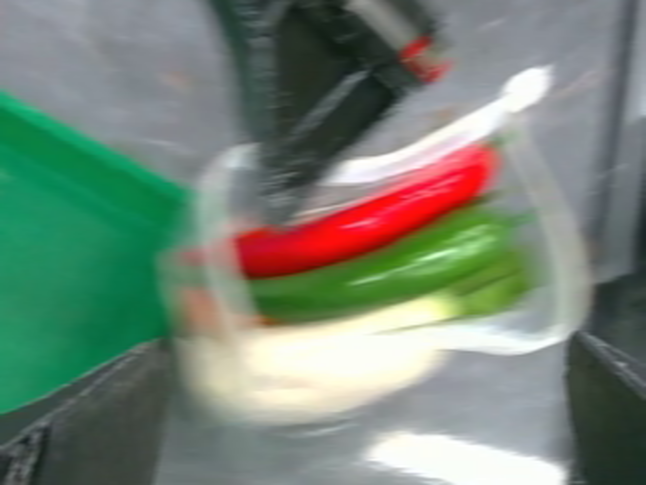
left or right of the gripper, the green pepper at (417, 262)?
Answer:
right
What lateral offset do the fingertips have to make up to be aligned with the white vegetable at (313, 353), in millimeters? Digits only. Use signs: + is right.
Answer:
-25
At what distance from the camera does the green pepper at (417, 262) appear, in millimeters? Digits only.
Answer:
302
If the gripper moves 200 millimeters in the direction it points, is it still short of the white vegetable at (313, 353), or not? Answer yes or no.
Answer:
No.
